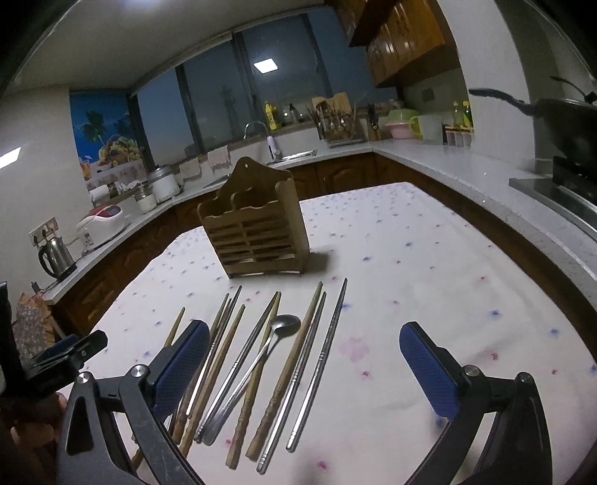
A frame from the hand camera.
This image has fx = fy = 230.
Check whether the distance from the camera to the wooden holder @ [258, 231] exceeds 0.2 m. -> yes
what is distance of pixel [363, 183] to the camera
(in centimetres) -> 133.0 cm or so.
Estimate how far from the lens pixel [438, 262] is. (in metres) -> Looks like 0.277 m.
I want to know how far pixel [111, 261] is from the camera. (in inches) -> It's 35.7 in away.
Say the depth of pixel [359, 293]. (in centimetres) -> Its depth is about 27.5 cm.
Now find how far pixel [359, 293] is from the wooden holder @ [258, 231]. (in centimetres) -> About 16.8 cm.
